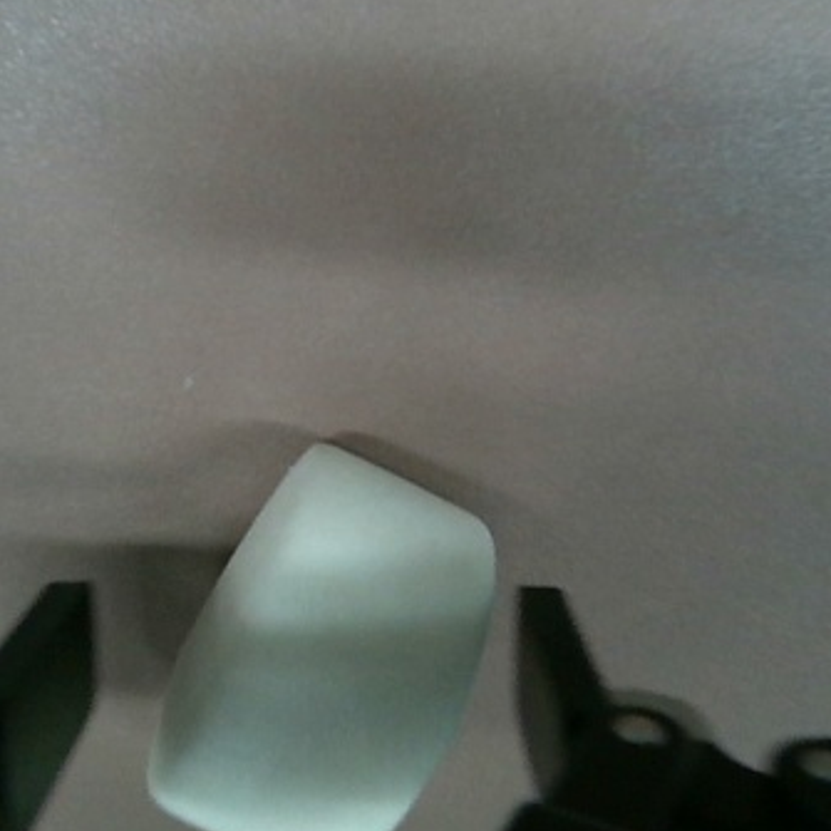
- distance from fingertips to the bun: 27 mm
